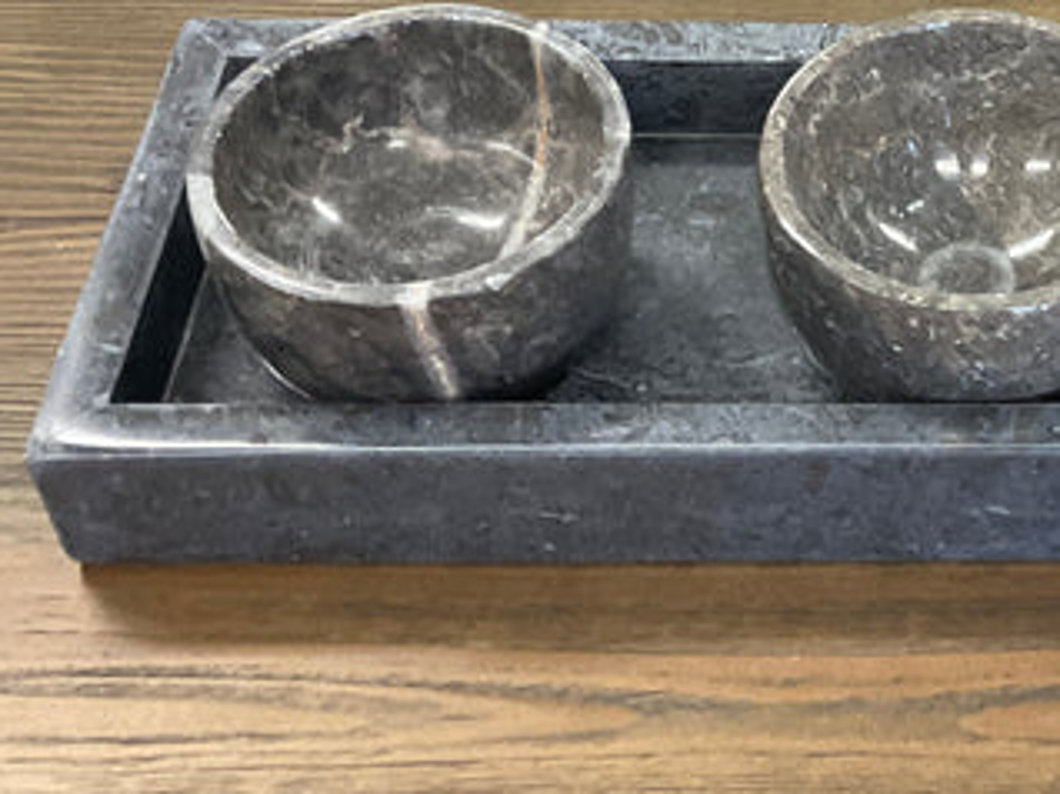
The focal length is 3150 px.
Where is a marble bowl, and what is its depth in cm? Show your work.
Position in the image: (418, 205)
Opposite edges: (198, 228), (628, 178)
Size in the image = sqrt((628 - 198)^2 + (228 - 178)^2) = 433 px
Actual size ≈ 9.5 cm
Depth = focal length * actual size / size in the image = 3150 * 9.5 / 433 = 69.1 cm
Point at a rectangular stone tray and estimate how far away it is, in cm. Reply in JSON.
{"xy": [1005, 475], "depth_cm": 64.6}
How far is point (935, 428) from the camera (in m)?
0.643
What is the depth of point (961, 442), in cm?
64.1
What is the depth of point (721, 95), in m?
0.733
